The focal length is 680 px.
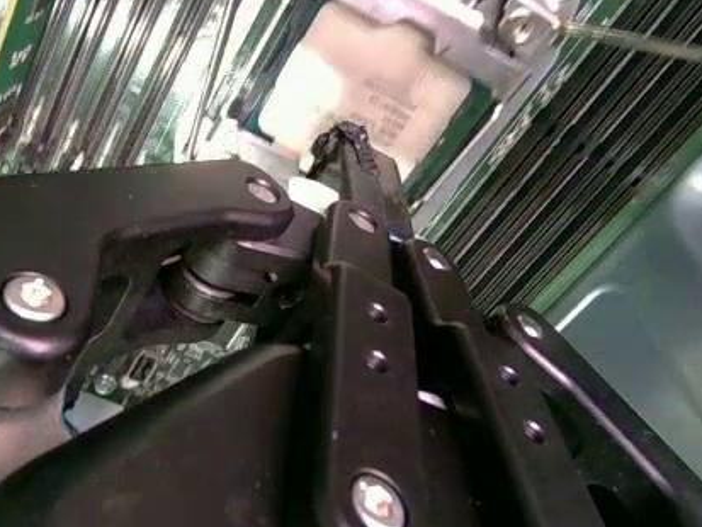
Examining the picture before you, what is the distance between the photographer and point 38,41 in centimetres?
15.6

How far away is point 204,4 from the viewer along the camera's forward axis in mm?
159

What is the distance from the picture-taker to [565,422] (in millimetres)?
111

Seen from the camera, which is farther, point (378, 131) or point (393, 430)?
point (378, 131)

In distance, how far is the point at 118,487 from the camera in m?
0.061

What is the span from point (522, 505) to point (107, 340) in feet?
0.195

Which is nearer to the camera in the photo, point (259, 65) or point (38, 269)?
point (38, 269)

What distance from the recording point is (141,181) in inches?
3.87

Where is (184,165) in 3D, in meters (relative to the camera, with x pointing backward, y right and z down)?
(-0.108, -0.027, -0.016)

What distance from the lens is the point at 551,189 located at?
19.7 centimetres

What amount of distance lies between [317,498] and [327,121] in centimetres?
12.5

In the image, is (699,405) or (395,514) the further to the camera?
(699,405)

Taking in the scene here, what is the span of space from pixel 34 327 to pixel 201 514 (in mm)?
25

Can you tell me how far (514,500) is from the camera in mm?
77

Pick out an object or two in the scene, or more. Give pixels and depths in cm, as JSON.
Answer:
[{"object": "cpu", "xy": [357, 82], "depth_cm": 16.8}]

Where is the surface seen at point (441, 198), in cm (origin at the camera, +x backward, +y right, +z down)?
(-19.4, 2.5, -1.9)

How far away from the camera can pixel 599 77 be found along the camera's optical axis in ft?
0.581

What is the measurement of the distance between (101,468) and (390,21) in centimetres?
12.5
